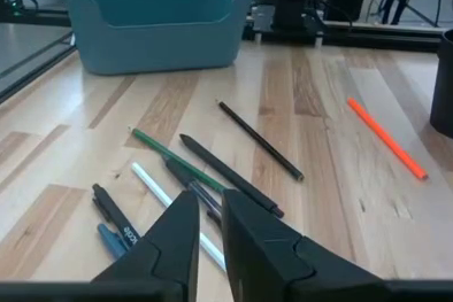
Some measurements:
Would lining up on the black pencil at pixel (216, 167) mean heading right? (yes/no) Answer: yes
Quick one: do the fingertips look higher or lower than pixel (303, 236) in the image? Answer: The fingertips are higher in the image.
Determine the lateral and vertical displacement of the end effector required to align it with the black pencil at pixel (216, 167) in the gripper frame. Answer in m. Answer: The gripper should go 0.030 m right and 0.093 m down.
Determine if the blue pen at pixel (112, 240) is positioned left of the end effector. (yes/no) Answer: yes
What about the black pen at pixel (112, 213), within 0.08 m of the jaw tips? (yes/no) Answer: no
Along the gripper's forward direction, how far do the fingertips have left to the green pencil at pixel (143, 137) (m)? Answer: 0.277 m along the approach axis.
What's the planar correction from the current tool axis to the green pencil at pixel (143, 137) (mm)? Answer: The in-plane displacement from the gripper axis to the green pencil at pixel (143, 137) amounts to 43 mm left and 83 mm down.
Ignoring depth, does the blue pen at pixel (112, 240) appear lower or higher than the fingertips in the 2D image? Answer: In the 2D image, the blue pen at pixel (112, 240) appears lower than the fingertips.
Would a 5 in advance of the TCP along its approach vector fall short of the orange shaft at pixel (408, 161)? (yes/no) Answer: yes
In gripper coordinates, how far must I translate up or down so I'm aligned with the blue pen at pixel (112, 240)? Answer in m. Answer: For the arm to point straight at the blue pen at pixel (112, 240), its up/down shift in the gripper's own frame is 0.107 m down.
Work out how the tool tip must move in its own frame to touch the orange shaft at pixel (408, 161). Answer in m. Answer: Using the gripper's own axes, the move from the fingertips to the orange shaft at pixel (408, 161) is 0.219 m right, 0.093 m down and 0.237 m forward.
